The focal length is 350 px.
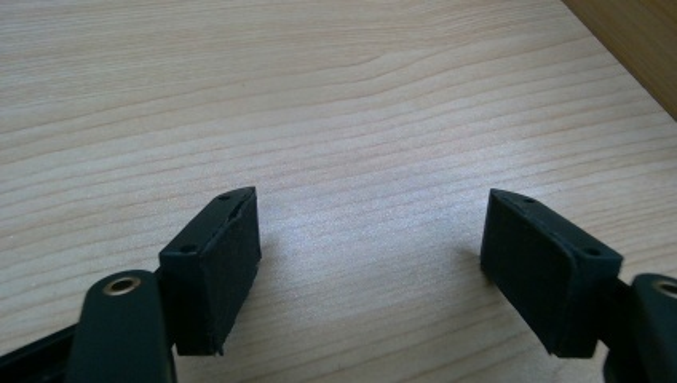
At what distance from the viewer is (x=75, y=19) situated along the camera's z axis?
0.16m

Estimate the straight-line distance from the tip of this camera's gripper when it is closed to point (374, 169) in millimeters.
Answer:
18

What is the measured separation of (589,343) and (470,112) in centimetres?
9.5

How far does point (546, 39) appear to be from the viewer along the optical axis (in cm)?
15.9

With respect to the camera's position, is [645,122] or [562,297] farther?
[645,122]

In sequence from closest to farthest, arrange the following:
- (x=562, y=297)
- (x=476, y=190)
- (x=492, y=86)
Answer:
(x=562, y=297), (x=476, y=190), (x=492, y=86)

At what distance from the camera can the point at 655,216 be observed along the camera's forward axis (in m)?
0.11

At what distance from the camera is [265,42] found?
0.16 metres

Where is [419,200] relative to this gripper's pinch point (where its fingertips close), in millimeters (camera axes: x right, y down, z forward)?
(18, -5, 4)

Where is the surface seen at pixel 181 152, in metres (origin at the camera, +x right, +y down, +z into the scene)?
(-0.058, -0.014, 0.126)

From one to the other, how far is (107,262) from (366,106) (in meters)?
0.10

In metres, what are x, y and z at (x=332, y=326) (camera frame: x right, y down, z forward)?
(-0.002, 0.038, 0.097)

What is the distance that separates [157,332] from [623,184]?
0.481 ft

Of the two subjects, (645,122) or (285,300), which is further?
(645,122)

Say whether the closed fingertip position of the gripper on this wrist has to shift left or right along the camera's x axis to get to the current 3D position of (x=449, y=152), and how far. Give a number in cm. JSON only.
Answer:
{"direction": "right", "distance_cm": 3.1}

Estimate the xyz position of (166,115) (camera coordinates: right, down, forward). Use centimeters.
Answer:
(-6.7, -3.0, 13.5)

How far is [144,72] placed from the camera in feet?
0.48

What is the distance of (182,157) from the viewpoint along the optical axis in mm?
125

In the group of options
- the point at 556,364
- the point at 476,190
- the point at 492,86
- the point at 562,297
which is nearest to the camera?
the point at 562,297

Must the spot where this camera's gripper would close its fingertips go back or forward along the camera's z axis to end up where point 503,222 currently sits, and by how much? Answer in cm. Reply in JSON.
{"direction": "back", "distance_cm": 3.3}

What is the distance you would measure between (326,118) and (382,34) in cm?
5.7

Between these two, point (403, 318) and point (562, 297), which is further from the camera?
point (403, 318)

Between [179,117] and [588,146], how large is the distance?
0.512 feet

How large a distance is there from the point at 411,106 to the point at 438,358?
3.58 inches

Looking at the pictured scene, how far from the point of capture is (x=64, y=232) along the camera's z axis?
0.364 ft

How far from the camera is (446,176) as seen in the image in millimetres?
122

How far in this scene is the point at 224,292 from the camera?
0.07 m
